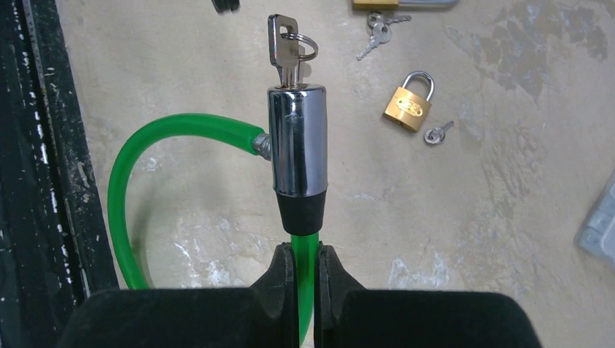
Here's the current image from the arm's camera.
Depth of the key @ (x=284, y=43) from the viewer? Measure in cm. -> 11.4
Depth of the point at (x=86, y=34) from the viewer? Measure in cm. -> 30.8
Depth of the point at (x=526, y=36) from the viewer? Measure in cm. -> 32.3
